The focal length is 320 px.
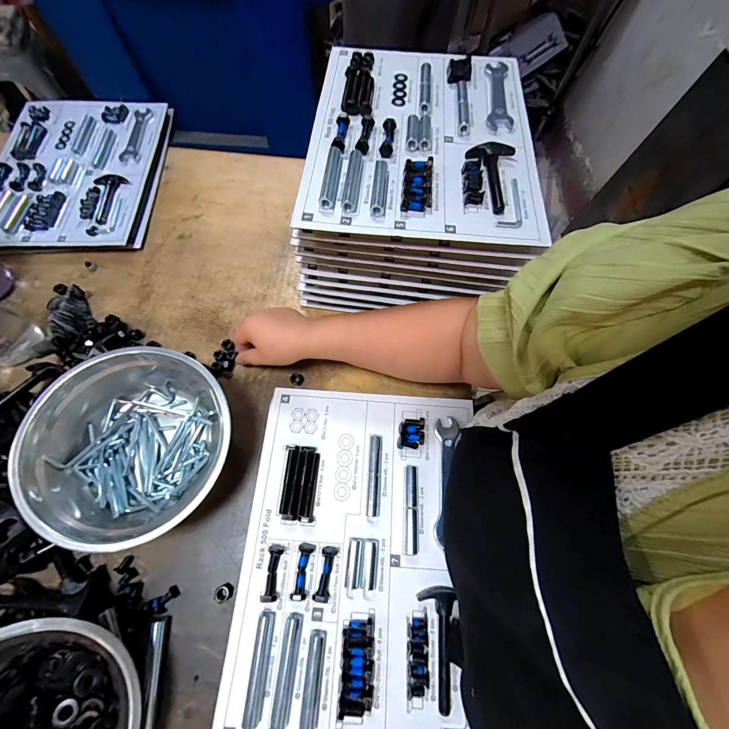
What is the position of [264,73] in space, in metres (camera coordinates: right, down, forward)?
(-0.398, -1.162, 1.284)

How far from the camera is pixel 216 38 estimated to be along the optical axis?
119.1cm

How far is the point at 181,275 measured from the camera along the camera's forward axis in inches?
20.82

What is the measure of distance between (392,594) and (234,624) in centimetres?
17.5

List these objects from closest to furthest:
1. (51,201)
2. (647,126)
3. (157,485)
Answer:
(157,485) → (51,201) → (647,126)

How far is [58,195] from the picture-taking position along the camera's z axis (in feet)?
1.817

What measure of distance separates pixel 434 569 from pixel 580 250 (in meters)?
0.357

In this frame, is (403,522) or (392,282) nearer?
(403,522)

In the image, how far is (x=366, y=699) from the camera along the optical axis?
31.8cm

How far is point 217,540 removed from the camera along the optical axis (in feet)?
1.252

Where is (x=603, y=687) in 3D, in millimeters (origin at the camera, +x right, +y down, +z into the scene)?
(112, 151, 150)

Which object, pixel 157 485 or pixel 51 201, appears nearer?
pixel 157 485

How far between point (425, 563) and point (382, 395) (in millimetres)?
209

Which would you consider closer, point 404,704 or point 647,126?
point 404,704

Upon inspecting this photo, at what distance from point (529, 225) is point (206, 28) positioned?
1528 millimetres

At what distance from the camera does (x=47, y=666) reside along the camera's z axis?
0.302 metres

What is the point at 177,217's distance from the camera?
583 millimetres

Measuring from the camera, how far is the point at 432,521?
1.289 ft

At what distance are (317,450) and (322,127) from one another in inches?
16.75

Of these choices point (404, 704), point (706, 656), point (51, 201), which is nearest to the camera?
point (706, 656)

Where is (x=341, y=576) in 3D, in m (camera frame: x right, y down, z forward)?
(-0.026, 0.242, 0.367)

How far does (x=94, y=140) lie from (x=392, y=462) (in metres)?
0.807

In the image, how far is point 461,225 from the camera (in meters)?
0.355
